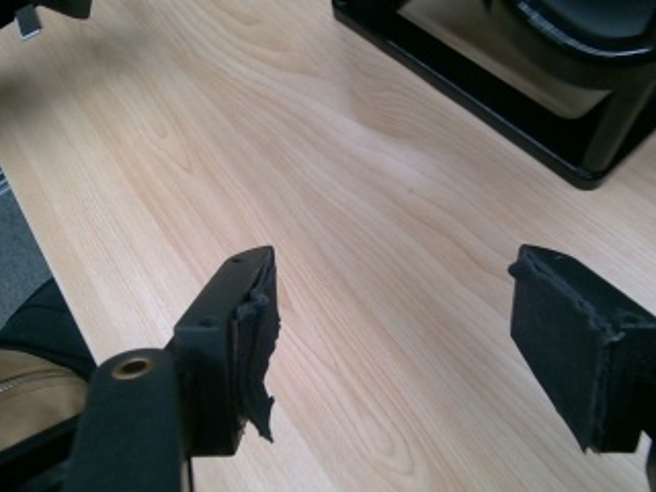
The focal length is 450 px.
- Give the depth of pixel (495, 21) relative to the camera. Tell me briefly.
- Pixel (495, 21) sits about 22.3 centimeters away.
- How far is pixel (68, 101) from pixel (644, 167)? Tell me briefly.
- approx 47.6 centimeters
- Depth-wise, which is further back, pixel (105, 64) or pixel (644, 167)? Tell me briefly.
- Pixel (105, 64) is the farther one.
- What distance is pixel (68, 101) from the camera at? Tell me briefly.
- Somewhere near 42.7 centimeters.
